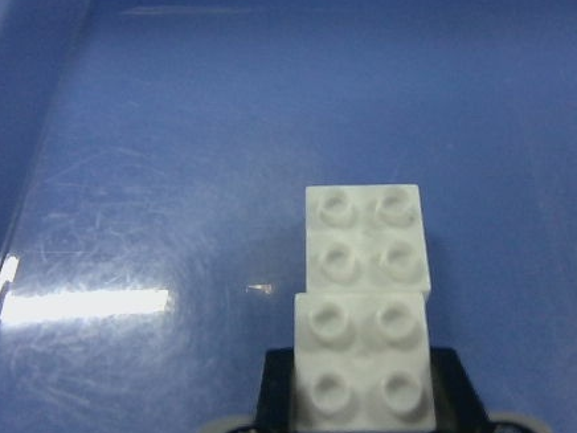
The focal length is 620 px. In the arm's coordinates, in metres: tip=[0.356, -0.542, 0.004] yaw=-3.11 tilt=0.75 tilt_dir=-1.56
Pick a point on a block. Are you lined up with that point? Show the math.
Block: pixel (367, 245)
Going straight down, the gripper lands at: (360, 387)
Gap right in the image ≈ 0.003 m
Gap up in the image ≈ 0.032 m
Image right, in the arm's axes = (cos(yaw), sin(yaw)) = (cos(-3.11), sin(-3.11)) = (-1.000, -0.032)
Image up, in the arm's axes = (-sin(yaw), cos(yaw)) = (0.032, -1.000)
Move = gap right · image right + gap up · image up = 0.003 · (-1.000, -0.032) + 0.032 · (0.032, -1.000) = (-0.002, -0.032) m
New position = tip + move = (0.356, -0.542) + (-0.002, -0.032) = (0.354, -0.574) m
Distance to move = √((-0.002)² + (-0.032)²) = 0.032 m
Lined up (within 0.02 m)? 0.032 ≥ 0.02, so no
